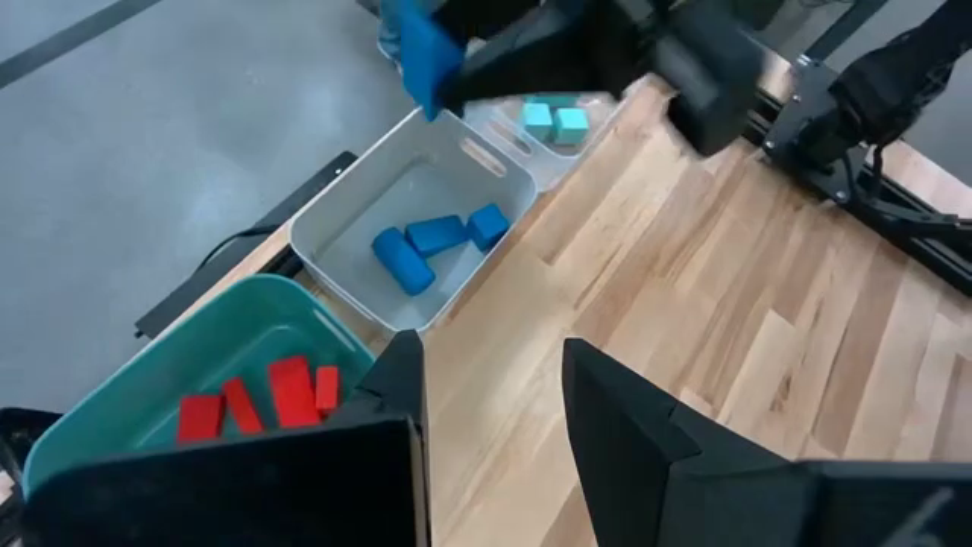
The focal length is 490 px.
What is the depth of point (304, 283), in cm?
45.4
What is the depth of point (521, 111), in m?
0.552
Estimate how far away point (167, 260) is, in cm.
124.4
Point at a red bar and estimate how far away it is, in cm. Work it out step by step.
Pixel: (201, 407)
Edges: (178, 419), (220, 419)
Size in the image = 220 - 178 = 42 px
Physical size ~ 3.1 cm
Depth = focal length * physical size / size in the image = 490 * 3.1 / 42 = 36.2 cm
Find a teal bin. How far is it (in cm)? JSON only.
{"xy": [265, 324], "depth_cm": 42.2}
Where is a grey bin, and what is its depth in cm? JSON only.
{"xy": [433, 172], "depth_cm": 51.8}
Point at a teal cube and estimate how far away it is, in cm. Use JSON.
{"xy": [571, 126], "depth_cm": 54.6}
